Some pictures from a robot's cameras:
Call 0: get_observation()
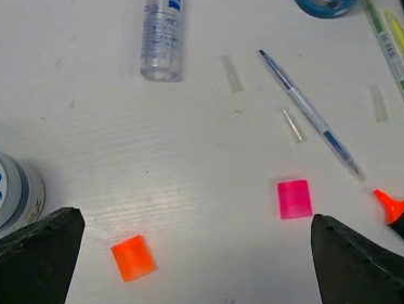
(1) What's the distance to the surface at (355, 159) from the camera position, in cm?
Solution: 36.9cm.
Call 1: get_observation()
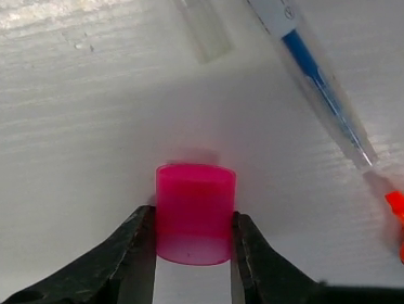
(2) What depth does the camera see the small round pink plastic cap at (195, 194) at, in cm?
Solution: 13.7cm.
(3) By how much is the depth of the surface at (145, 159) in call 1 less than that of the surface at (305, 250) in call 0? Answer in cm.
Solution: 20.6cm.
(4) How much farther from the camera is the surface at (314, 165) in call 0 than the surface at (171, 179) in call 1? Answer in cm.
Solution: 23.0cm.
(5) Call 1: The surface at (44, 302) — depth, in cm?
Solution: 6.8cm.
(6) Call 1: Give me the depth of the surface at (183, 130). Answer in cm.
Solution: 14.3cm.
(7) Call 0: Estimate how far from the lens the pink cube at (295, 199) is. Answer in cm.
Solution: 35.4cm.
